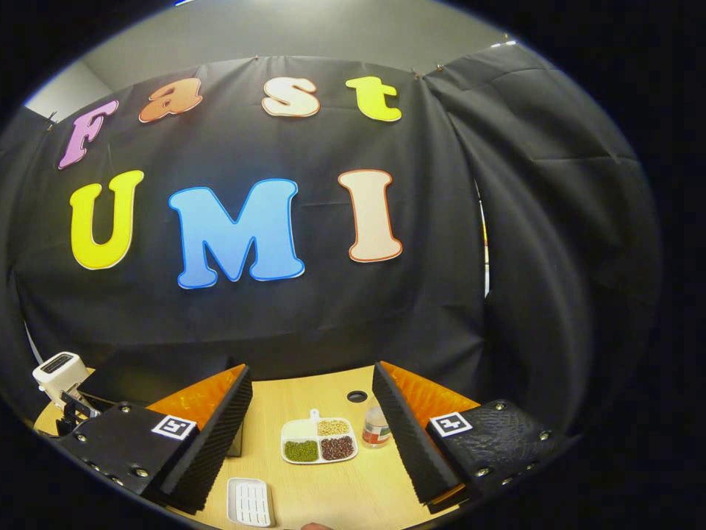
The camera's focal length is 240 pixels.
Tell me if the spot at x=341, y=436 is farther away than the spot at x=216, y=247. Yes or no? no
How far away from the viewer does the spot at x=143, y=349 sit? about 0.421 m
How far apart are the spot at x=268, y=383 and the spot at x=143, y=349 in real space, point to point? about 0.393 m
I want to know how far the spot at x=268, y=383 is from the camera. about 0.556 m
